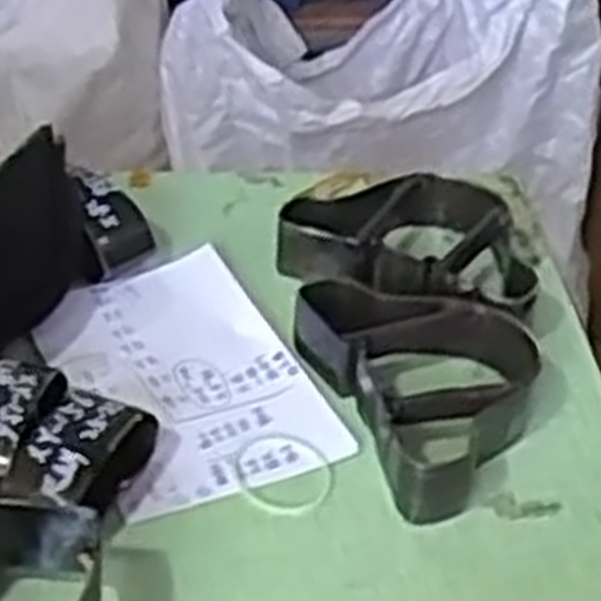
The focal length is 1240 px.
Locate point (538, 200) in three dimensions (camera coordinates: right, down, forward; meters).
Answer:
(0.273, -0.115, 1.461)

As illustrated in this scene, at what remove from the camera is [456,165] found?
1473mm

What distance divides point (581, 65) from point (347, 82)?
284 millimetres

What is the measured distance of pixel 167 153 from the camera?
1436 millimetres

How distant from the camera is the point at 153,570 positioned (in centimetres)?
45.8

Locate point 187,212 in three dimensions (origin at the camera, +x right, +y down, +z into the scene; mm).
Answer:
(-60, -46, 650)

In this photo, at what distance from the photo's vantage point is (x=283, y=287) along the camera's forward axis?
613 millimetres

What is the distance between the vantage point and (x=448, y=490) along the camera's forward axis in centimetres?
49.5

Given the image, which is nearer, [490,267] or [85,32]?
[490,267]

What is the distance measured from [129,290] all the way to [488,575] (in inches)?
8.79

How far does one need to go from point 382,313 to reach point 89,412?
0.492ft

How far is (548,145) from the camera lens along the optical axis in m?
1.428

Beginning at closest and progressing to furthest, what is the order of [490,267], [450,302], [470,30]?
[450,302]
[490,267]
[470,30]

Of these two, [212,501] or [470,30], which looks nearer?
[212,501]

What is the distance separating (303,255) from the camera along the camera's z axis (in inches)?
23.76

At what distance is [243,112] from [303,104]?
0.104m

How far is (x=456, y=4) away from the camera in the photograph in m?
1.472

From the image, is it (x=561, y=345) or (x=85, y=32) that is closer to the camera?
(x=561, y=345)

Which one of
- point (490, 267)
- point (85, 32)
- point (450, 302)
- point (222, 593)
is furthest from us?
point (85, 32)

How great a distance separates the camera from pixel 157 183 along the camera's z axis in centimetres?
67.1

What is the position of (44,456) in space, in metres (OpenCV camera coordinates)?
(-0.096, 0.059, 0.457)

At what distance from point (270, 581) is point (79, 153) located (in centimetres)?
94.8

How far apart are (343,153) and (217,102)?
152 mm
